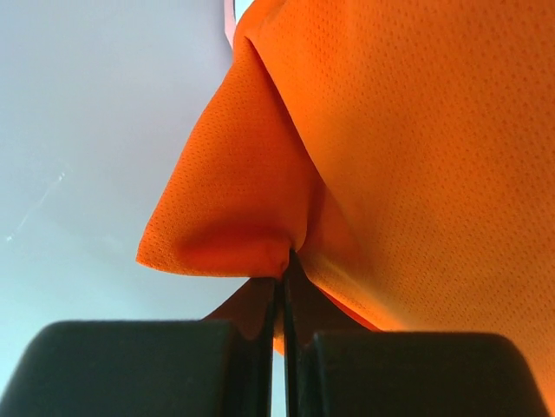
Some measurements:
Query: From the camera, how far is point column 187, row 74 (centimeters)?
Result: Somewhere near 18.5 cm.
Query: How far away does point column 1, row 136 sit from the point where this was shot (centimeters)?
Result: The camera is 15.1 cm from point column 1, row 136.
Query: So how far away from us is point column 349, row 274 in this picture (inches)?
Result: The depth is 5.2 in.
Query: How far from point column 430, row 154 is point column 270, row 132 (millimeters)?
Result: It comes to 53 mm.
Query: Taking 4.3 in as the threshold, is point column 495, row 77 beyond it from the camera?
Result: No.
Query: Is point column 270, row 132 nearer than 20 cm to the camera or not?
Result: Yes.
